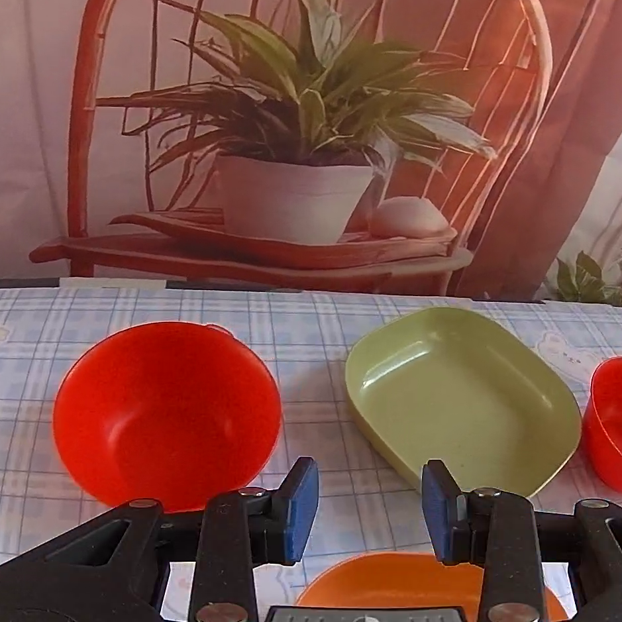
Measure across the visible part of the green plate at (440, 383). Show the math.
Actual size ≈ 14.8 cm
Opposite edges: (381, 327), (541, 488)
Size in pixels = √((541 - 381)² + (488 - 327)²) = 227 px
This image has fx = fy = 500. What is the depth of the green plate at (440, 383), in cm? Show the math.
Depth = focal length · actual size / size in pixels = 500 · 14.8 / 227 = 32.6 cm
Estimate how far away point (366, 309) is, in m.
0.396
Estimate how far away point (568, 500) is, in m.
0.306
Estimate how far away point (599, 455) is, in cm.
30.4
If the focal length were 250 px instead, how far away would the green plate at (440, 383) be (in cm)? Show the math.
Depth = focal length · actual size / size in pixels = 250 · 14.8 / 227 = 16.3 cm
